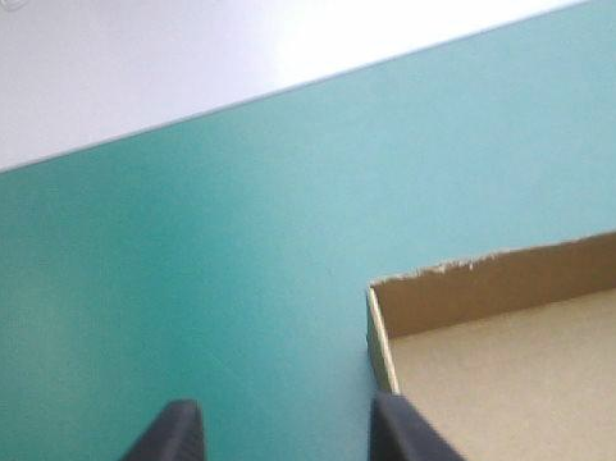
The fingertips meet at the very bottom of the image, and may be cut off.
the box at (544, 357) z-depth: 43.6 centimeters
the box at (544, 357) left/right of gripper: right
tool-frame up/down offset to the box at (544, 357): 13.5 centimeters down
